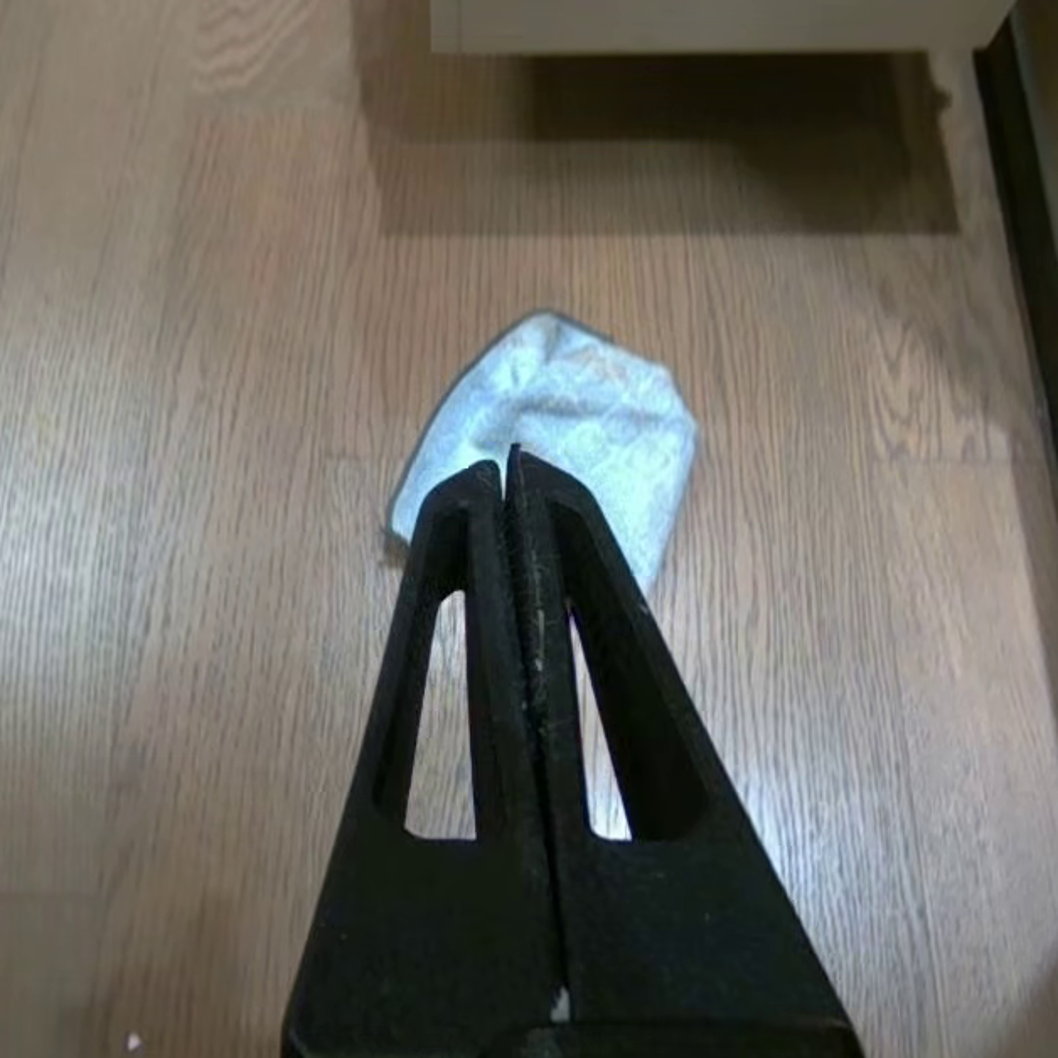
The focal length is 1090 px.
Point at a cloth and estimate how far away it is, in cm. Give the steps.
Location: (560, 395)
Edge pixels: (436, 412), (683, 493)
Span in the image = √((683 - 436)² + (493 - 412)²) = 260 px
Actual span ≈ 17.4 cm
Depth = focal length · actual span / span in the image = 1090 · 17.4 / 260 = 72.9 cm
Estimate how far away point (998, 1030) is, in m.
0.614
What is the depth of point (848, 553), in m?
0.725
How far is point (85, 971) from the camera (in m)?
0.651
